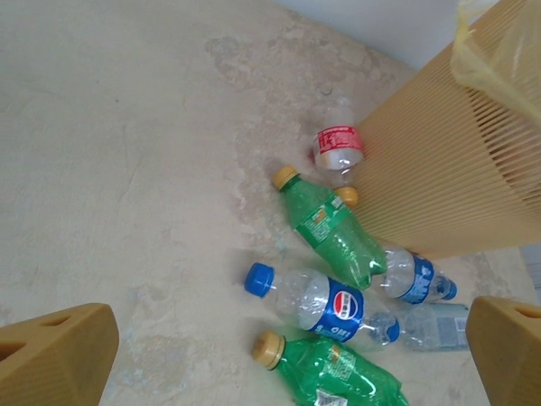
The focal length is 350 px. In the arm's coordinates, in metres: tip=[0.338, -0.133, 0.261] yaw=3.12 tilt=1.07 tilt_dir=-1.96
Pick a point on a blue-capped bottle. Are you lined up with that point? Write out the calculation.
Blue-capped bottle: pixel (308, 299)
Spot straight below the gripper: (117, 356)
Error right in the image ≈ 0.148 m
Error up in the image ≈ 0.052 m
Image right, in the arm's axes = (cos(yaw), sin(yaw)) = (cos(3.12), sin(3.12)) = (-1.000, 0.022)
Image up, in the arm's axes = (-sin(yaw), cos(yaw)) = (-0.022, -1.000)
Move = error right × image right + error up × image up = 0.148 × (-1.000, 0.022) + 0.052 × (-0.022, -1.000) = (-0.149, -0.049) m
Target = tip + move = (0.338, -0.133) + (-0.149, -0.049) = (0.189, -0.182) m
Length of the move = √((-0.149)² + (-0.049)²) = 0.157 m
Lined up (within 0.02 m)? 0.157 ≥ 0.02, so no
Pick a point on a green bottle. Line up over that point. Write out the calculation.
Green bottle: pixel (321, 370)
Spot straight below the gripper: (117, 356)
Error right in the image ≈ 0.176 m
Error up in the image ≈ -0.006 m
Image right, in the arm's axes = (cos(yaw), sin(yaw)) = (cos(3.12), sin(3.12)) = (-1.000, 0.022)
Image up, in the arm's axes = (-sin(yaw), cos(yaw)) = (-0.022, -1.000)
Move = error right × image right + error up × image up = 0.176 × (-1.000, 0.022) + (-0.006) × (-0.022, -1.000) = (-0.176, 0.010) m
Target = tip + move = (0.338, -0.133) + (-0.176, 0.010) = (0.162, -0.123) m
Length of the move = √((-0.176)² + 0.010²) = 0.176 m
Already lined up (within 0.02 m)? 0.176 ≥ 0.02, so no
